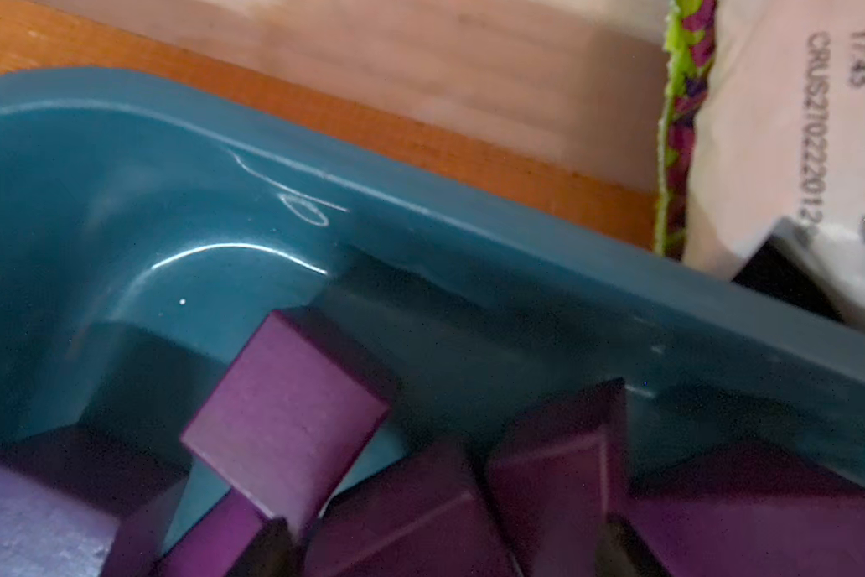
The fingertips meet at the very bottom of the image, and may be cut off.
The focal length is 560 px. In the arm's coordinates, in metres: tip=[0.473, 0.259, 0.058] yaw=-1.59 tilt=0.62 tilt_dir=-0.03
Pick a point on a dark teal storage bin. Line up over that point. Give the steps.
Dark teal storage bin: at (28, 267)
Going straight down, the gripper lands at: (441, 550)
Gap right in the image: about -0.081 m
Gap up in the image: about 0.044 m
Image right, in the arm's axes = (cos(yaw), sin(yaw)) = (cos(-1.59), sin(-1.59)) = (-0.019, -1.000)
Image up, in the arm's axes = (-sin(yaw), cos(yaw)) = (1.000, -0.019)
Move = gap right * image right + gap up * image up = -0.081 * (-0.019, -1.000) + 0.044 * (1.000, -0.019) = (0.046, 0.080) m
New position = tip + move = (0.473, 0.259) + (0.046, 0.080) = (0.519, 0.339) m
Distance to move = sqrt(0.046^2 + 0.080^2) = 0.092 m
Lined up already (within 0.02 m)? 0.092 >= 0.02, so no
